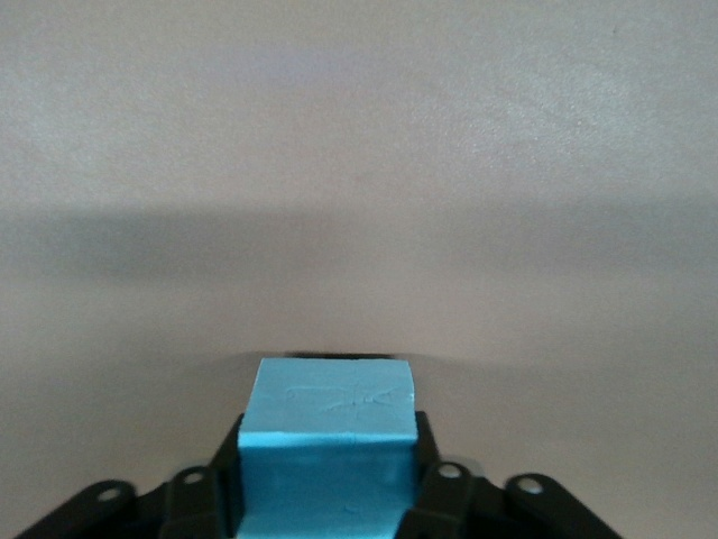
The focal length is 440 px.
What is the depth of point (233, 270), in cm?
18.6
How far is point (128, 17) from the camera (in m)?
0.166
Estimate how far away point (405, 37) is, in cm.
16.8
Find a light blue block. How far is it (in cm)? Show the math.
Location: (328, 431)
Opposite edges: (239, 448), (413, 448)
Size in the image = 413 - 239 = 174 px
Actual size: about 5.2 cm
Depth = focal length * actual size / size in the image = 440 * 5.2 / 174 = 13.1 cm
